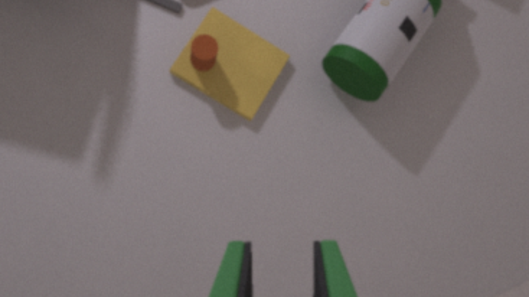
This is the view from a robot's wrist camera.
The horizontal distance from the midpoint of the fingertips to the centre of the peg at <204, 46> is 16.8 cm.
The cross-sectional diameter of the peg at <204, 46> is 2.4 cm.
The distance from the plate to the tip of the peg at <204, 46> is 3.5 cm.
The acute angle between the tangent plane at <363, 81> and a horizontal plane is 89 deg.
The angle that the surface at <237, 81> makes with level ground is 0 deg.
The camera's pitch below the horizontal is 77 deg.
